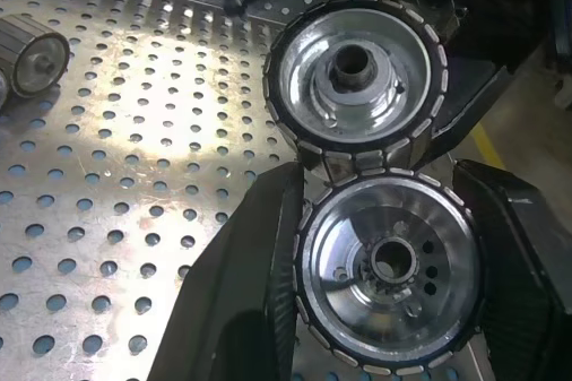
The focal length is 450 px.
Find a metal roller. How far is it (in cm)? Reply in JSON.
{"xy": [31, 52], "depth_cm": 19.9}
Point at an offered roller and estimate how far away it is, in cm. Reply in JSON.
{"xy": [388, 261], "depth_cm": 9.0}
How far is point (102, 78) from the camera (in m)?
0.24
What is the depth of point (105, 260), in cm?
17.3
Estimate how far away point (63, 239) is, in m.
0.17
